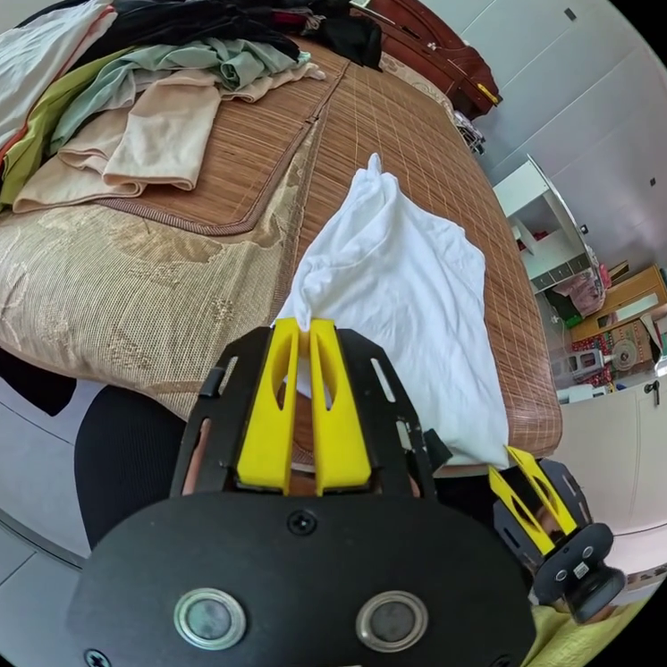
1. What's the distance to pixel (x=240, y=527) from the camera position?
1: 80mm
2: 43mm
2
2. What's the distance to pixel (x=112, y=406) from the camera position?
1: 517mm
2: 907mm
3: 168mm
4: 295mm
3
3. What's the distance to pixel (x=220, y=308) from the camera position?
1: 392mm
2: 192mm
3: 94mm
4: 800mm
2
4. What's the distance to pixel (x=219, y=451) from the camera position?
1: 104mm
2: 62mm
2
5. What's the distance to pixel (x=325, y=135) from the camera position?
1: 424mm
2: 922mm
1
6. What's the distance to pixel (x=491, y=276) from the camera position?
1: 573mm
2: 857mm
1
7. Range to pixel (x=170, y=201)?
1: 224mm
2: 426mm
1
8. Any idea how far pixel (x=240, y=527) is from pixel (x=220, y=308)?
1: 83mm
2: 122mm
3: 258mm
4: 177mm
4
